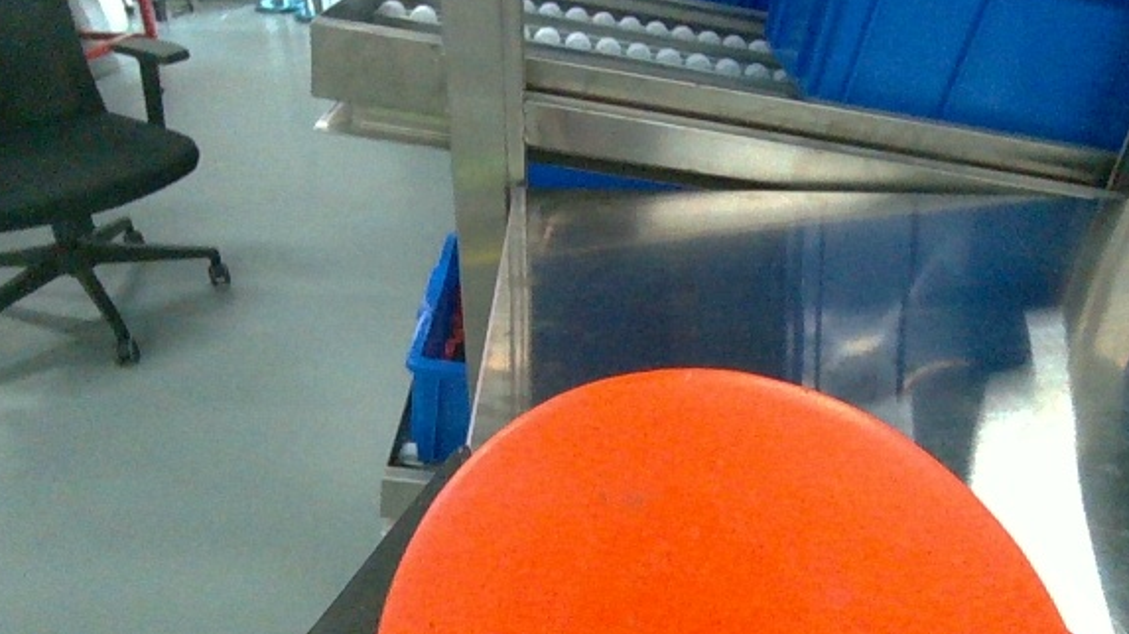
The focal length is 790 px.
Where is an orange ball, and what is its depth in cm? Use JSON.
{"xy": [688, 562], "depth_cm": 6.3}
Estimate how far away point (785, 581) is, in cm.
6.2
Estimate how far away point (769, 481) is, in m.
0.068
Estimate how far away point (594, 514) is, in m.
0.067
